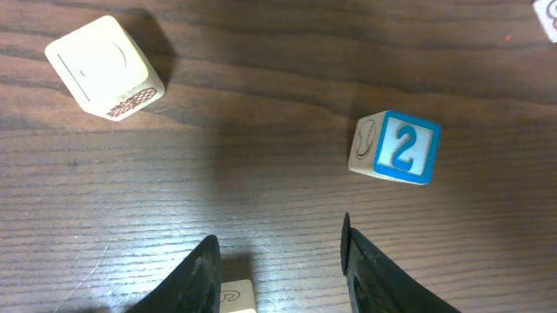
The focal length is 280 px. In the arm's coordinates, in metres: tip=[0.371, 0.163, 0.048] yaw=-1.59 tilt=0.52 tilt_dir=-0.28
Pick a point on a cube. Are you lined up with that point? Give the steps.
Cube: pixel (237, 290)
Where the gripper would land: (260, 228)
Offset right in the image: about -0.012 m
Offset up in the image: about -0.029 m
Image right, in the arm's axes = (cos(yaw), sin(yaw)) = (cos(-1.59), sin(-1.59)) = (-0.019, -1.000)
Image up, in the arm's axes = (-sin(yaw), cos(yaw)) = (1.000, -0.019)
Move = offset right * image right + offset up * image up = -0.012 * (-0.019, -1.000) + (-0.029) * (1.000, -0.019) = (-0.029, 0.013) m
Goal = tip + move = (0.371, 0.163) + (-0.029, 0.013) = (0.342, 0.176) m
Length of the move = sqrt((-0.029)^2 + 0.013^2) = 0.032 m
Lined up (within 0.02 m)? 0.032 >= 0.02, so no
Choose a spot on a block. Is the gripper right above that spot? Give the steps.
Block: pixel (97, 59)
Where the gripper would land: (260, 228)
Offset right in the image: about -0.068 m
Offset up in the image: about 0.074 m
Image right, in the arm's axes = (cos(yaw), sin(yaw)) = (cos(-1.59), sin(-1.59)) = (-0.019, -1.000)
Image up, in the arm's axes = (-sin(yaw), cos(yaw)) = (1.000, -0.019)
Move = offset right * image right + offset up * image up = -0.068 * (-0.019, -1.000) + 0.074 * (1.000, -0.019) = (0.075, 0.067) m
Goal = tip + move = (0.371, 0.163) + (0.075, 0.067) = (0.446, 0.230) m
Length of the move = sqrt(0.075^2 + 0.067^2) = 0.101 m
Lined up (within 0.02 m)? 0.101 >= 0.02, so no
